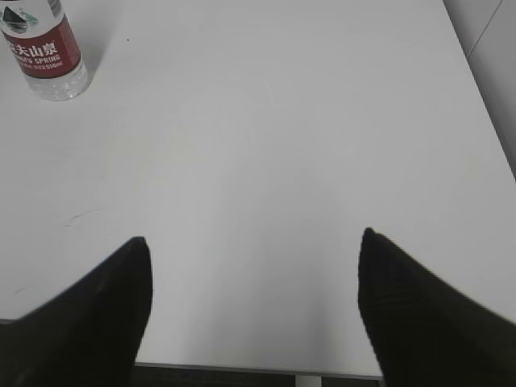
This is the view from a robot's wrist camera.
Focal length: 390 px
How far are the gripper fingertips from the white label seen at (26,19) in cm?
Answer:
Roughly 33.1 centimetres
